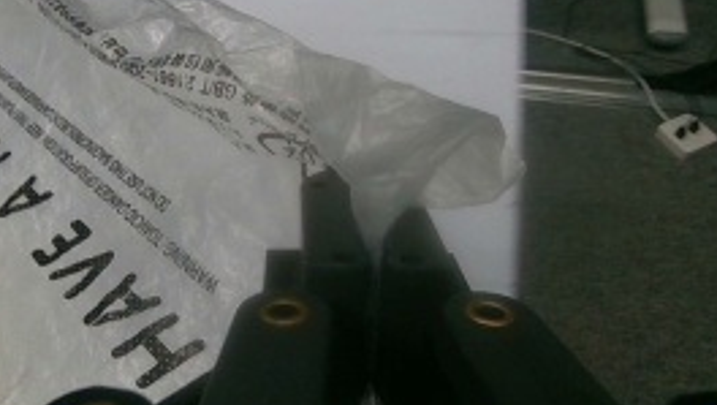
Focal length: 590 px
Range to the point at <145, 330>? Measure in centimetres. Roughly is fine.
It's 14 centimetres away.
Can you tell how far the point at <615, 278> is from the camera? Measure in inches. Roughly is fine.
The camera is 37 inches from the point at <615, 278>.
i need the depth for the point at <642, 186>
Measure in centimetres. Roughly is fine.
I'd say 104 centimetres.
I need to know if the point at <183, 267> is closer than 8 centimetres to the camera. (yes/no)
no
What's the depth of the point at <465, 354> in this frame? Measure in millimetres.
About 66 millimetres.
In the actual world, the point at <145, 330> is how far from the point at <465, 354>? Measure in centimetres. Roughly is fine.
Looks like 10 centimetres.
